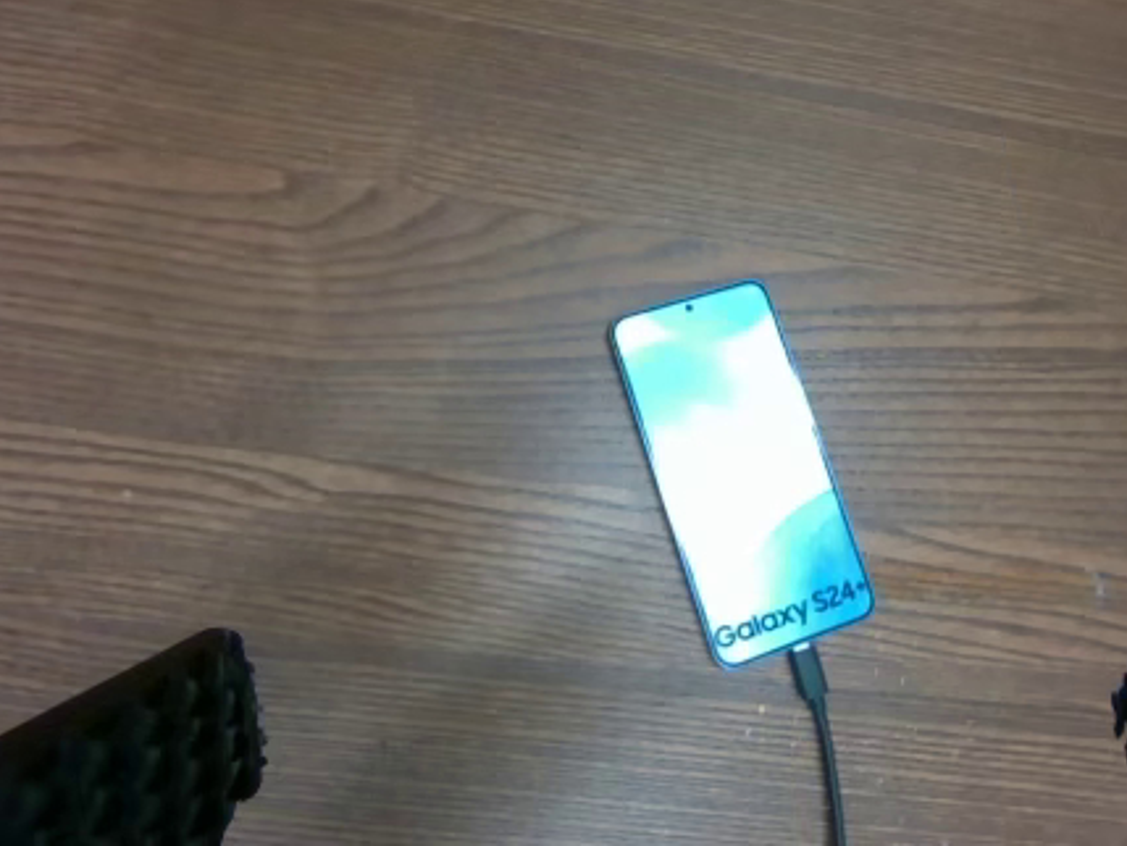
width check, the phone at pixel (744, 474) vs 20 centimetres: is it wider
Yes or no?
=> no
